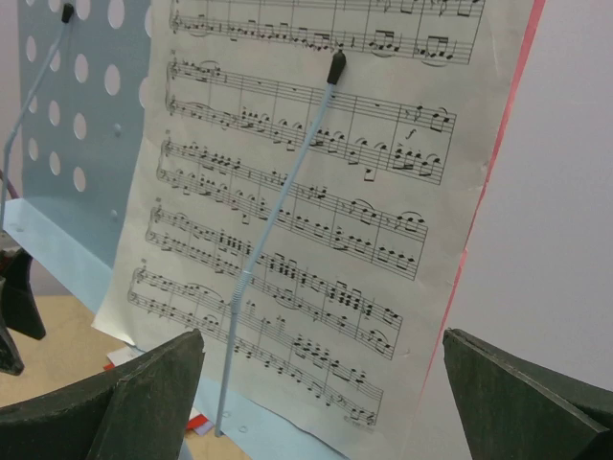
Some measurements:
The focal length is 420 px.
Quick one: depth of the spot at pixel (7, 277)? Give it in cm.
55.8
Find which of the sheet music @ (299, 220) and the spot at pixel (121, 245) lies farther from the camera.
spot at pixel (121, 245)
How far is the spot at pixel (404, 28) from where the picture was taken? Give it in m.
0.159
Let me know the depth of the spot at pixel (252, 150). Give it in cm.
21.7
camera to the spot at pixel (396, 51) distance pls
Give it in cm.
16.3
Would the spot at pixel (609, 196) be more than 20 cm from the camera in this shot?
Yep
